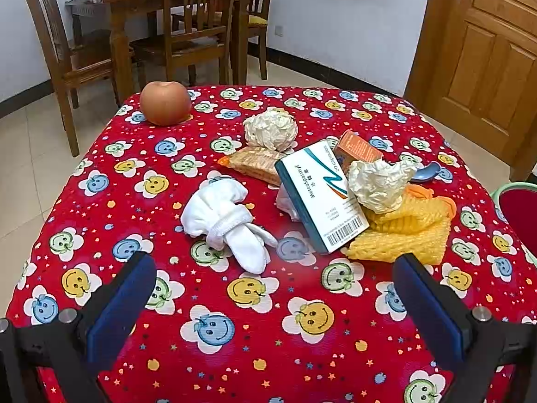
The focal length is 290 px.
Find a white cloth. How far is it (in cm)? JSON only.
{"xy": [211, 212], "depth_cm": 22.3}
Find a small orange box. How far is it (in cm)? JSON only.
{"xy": [352, 147], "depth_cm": 28.2}
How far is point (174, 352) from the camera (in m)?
0.159
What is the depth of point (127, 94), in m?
1.139
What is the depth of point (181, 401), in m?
0.131
